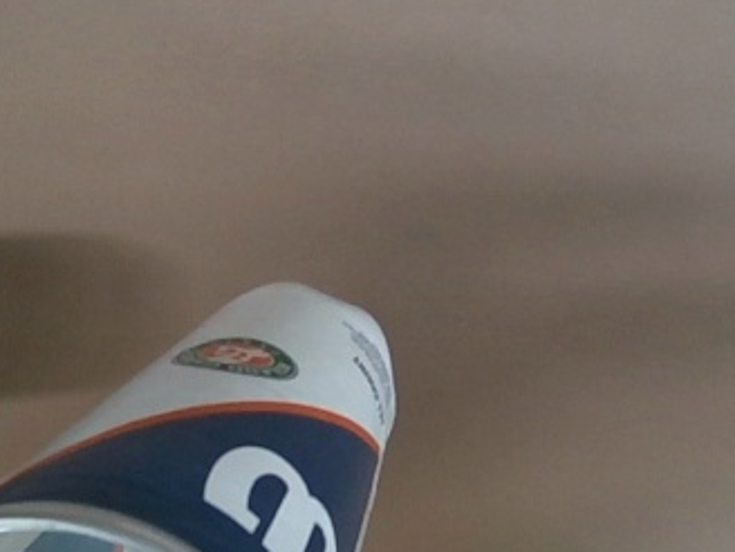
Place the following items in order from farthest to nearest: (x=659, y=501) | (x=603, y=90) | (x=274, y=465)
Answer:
1. (x=659, y=501)
2. (x=603, y=90)
3. (x=274, y=465)

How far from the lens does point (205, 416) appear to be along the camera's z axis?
164mm

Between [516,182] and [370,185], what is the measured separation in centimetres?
8.8

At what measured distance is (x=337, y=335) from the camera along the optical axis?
0.243 metres

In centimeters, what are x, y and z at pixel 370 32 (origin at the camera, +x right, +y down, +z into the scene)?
(0.2, -11.4, 42.3)

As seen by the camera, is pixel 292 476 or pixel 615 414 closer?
pixel 292 476

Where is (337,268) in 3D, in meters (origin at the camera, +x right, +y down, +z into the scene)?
(-0.016, -0.003, 0.458)

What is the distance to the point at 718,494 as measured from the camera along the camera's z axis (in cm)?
65.9

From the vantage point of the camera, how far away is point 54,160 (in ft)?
1.261

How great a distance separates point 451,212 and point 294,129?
102 millimetres

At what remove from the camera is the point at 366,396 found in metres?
0.226

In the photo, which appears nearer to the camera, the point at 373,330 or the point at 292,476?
the point at 292,476

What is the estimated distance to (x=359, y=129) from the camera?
1.435ft

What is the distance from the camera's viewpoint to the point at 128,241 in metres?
0.409

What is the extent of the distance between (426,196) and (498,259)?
0.063 m

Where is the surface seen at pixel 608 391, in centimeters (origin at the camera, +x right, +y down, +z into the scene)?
(16.0, 7.7, 57.1)

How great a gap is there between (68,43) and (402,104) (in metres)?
0.159

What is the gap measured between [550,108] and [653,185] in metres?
0.093

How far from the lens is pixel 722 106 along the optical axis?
52.6 cm

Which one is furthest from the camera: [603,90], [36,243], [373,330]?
[603,90]

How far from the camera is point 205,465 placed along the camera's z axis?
14.6 cm

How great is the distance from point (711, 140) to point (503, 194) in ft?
0.477

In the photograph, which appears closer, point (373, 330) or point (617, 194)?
point (373, 330)
